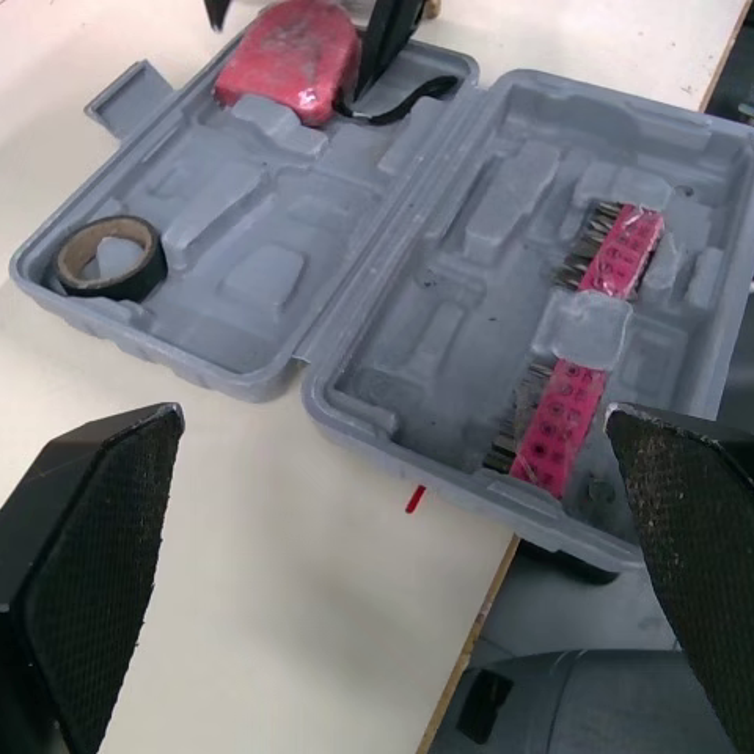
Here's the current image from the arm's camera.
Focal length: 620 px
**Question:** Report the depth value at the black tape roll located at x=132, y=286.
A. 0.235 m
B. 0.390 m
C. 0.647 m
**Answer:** A

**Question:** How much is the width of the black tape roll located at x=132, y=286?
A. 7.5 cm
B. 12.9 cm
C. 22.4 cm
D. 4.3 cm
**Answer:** D

